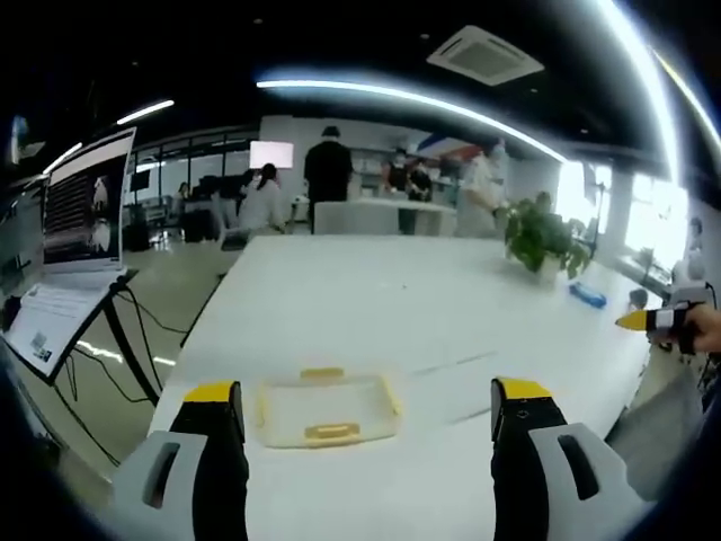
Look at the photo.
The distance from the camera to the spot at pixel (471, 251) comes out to 113.7 cm.
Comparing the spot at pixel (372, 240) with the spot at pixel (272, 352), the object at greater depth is the spot at pixel (372, 240).
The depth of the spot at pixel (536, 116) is 269.4 cm.
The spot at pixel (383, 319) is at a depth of 53.1 cm.
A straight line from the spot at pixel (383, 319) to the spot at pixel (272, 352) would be 25.3 cm long.
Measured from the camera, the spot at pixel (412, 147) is 445.0 cm away.
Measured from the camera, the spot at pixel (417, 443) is 24.2 cm away.
